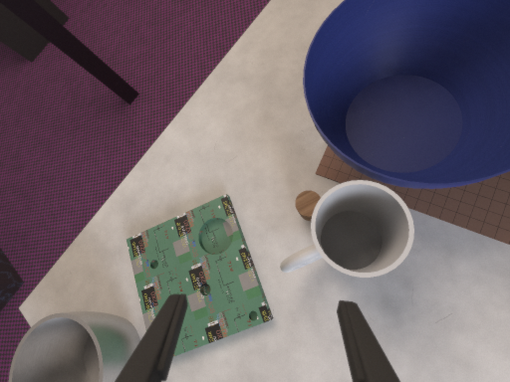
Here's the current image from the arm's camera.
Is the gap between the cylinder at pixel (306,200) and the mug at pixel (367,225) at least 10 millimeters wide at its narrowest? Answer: no
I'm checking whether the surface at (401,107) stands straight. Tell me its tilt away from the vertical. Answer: 90 degrees
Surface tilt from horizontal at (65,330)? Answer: 79 degrees
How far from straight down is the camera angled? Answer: 20 degrees
